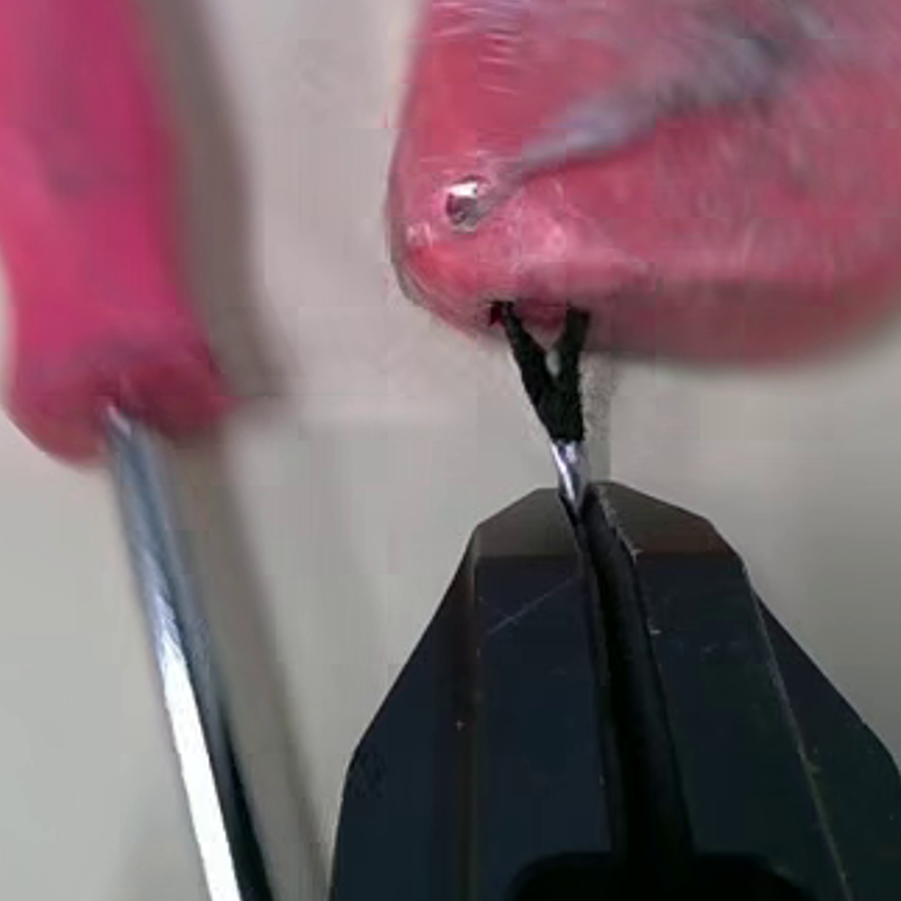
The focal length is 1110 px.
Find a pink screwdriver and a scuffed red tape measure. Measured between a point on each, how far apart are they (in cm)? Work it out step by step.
Pink screwdriver: at (71, 154), depth: about 9.9 cm
Scuffed red tape measure: at (695, 112), depth: about 9.8 cm
Difference across the image: about 5.6 cm
Depth difference = 9.9 - 9.8 = 0.1 cm
Distance = sqrt(difference across the image^2 + depth difference^2) = sqrt(5.6^2 + 0.1^2) = 5.6 cm
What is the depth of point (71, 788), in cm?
9.1
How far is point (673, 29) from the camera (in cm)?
10.0
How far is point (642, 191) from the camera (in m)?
0.097
